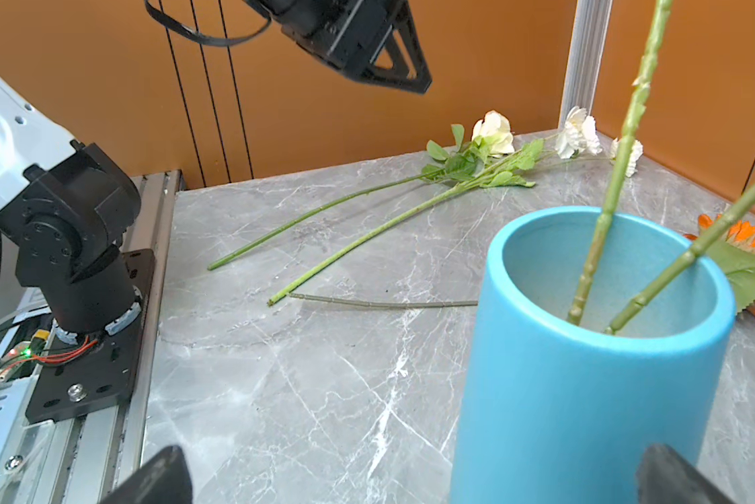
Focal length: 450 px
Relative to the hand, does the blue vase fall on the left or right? Right
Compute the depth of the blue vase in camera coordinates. ~12.1 centimetres
